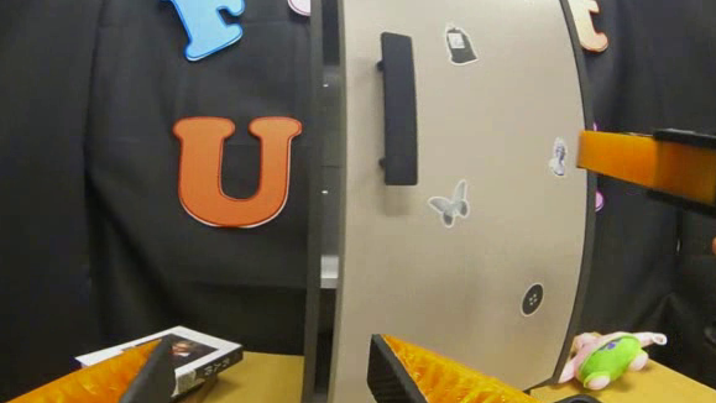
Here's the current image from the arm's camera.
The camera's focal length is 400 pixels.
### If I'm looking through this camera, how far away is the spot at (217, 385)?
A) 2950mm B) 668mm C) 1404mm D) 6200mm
B

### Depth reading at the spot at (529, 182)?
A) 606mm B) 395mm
B

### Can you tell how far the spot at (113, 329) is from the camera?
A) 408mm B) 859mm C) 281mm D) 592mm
B

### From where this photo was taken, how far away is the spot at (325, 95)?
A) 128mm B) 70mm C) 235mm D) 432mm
D

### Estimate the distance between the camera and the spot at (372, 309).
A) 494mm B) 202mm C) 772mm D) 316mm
D

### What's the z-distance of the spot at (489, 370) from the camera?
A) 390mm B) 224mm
A

